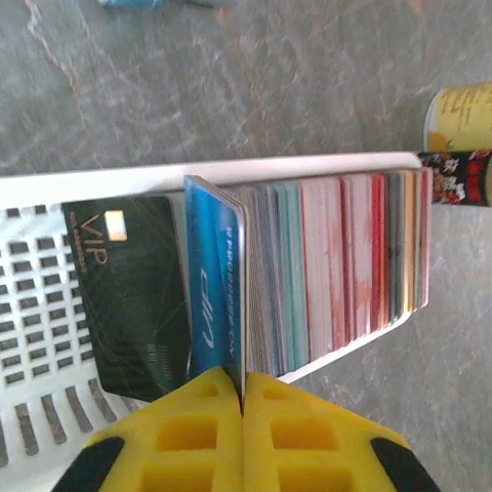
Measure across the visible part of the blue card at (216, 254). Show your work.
True size ≈ 4.2 cm
Endpoints: (214, 187), (220, 365)
Size in pixels = √((220 - 214)² + (365 - 187)²) = 178 px
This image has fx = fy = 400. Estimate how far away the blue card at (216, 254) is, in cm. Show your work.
Distance from the camera = focal length × true size / size in pixels = 400 × 4.2 / 178 = 9.4 cm
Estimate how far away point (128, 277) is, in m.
0.141
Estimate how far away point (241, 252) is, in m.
0.078
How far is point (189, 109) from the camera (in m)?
0.189
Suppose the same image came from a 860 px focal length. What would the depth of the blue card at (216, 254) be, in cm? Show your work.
Distance from the camera = focal length × true size / size in pixels = 860 × 4.2 / 178 = 20.3 cm
